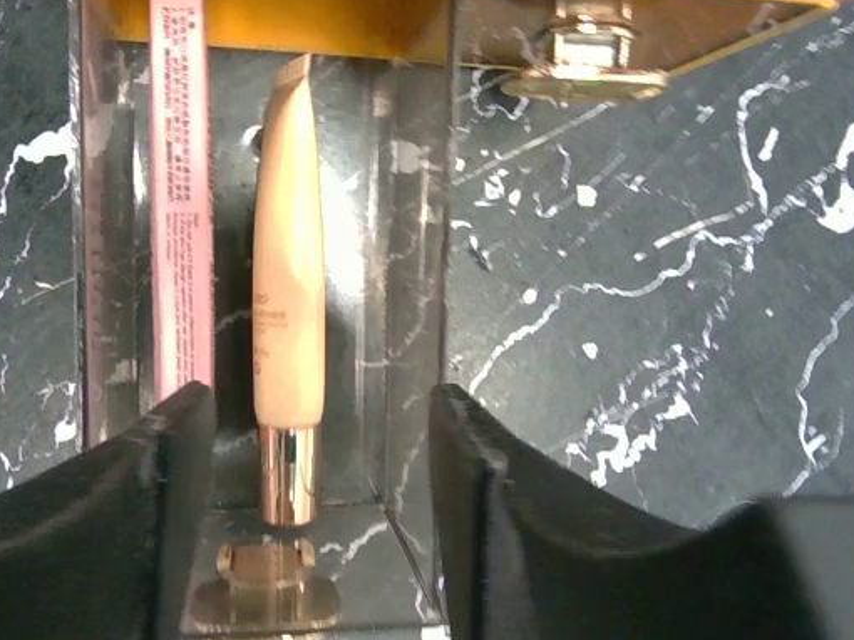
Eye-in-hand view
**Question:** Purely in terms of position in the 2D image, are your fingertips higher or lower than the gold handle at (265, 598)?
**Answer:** higher

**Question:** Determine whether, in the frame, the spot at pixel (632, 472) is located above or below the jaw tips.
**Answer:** below

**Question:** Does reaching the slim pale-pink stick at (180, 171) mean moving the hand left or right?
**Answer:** left

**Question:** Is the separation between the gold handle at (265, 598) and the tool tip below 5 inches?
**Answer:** yes

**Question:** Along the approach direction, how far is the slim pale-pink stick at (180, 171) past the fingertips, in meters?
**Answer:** 0.057

